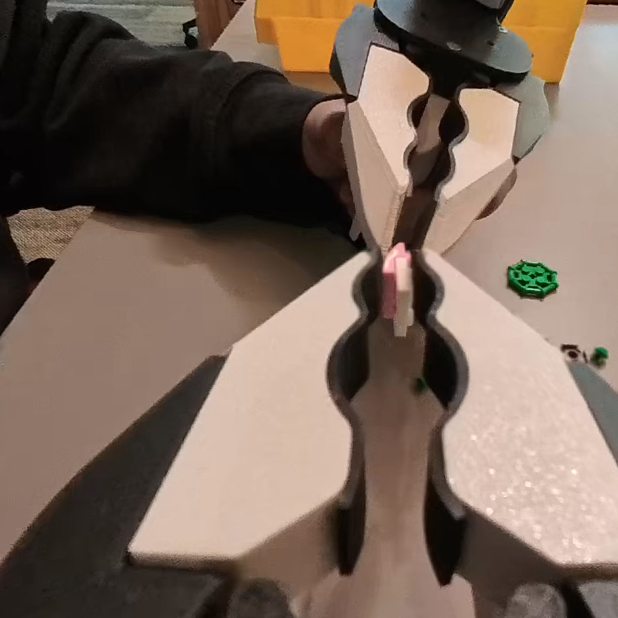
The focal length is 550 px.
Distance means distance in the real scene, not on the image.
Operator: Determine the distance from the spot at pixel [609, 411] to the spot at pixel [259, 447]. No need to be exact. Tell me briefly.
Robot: About 0.05 meters, straight-line.
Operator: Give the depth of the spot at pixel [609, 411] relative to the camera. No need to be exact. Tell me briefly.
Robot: That's 0.08 meters.
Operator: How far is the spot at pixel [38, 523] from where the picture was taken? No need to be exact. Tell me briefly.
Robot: It's 0.08 meters away.
